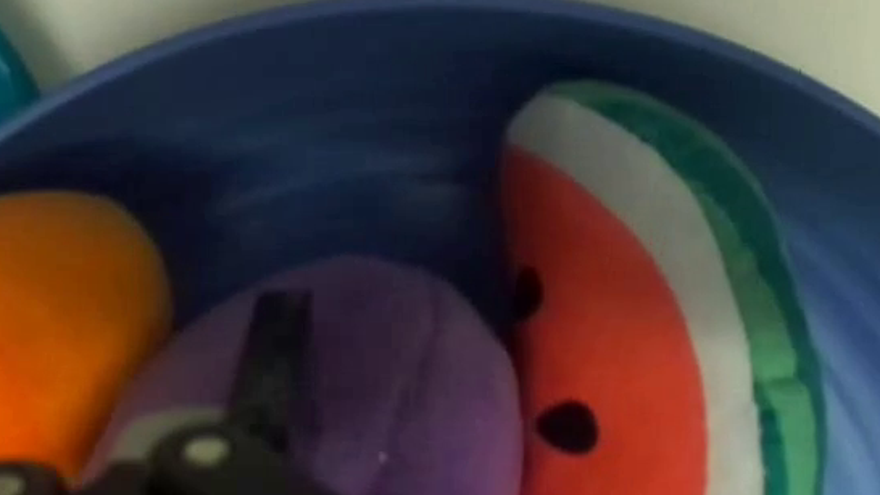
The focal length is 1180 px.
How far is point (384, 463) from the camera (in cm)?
16.2
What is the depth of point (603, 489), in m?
0.18
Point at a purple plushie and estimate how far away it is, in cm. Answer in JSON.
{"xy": [410, 395], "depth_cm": 17.0}
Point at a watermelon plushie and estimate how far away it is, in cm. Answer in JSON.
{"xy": [674, 444], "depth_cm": 17.1}
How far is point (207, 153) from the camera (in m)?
0.20
